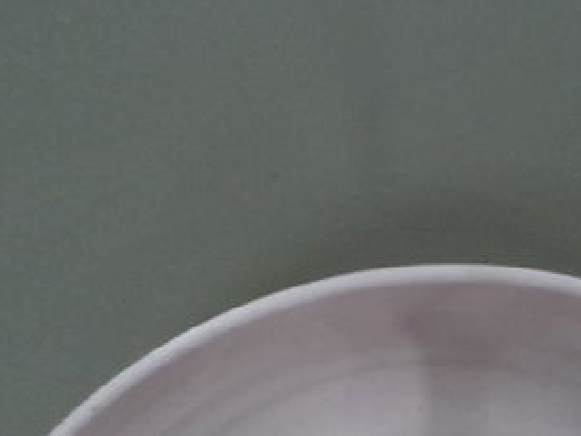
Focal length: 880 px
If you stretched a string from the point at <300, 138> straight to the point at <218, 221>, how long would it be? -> 1.0 inches
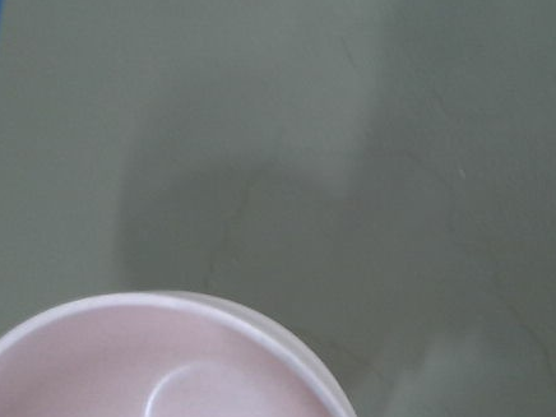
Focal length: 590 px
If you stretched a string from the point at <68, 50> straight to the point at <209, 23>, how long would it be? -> 2.5 inches
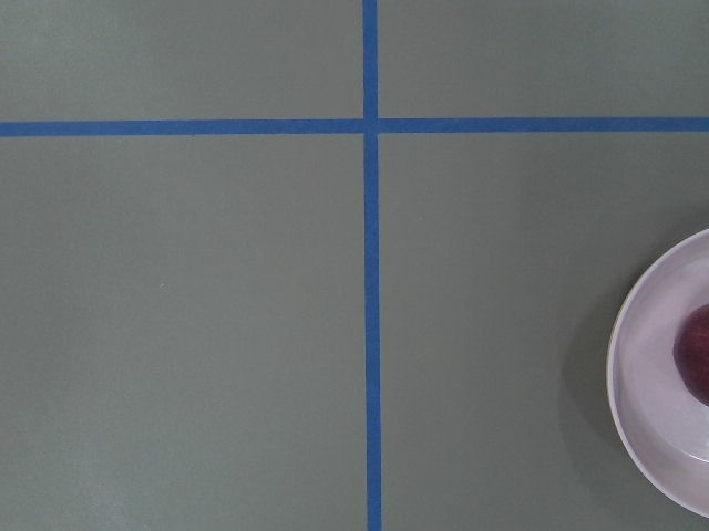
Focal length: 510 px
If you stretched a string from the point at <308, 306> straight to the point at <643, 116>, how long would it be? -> 10.7 inches
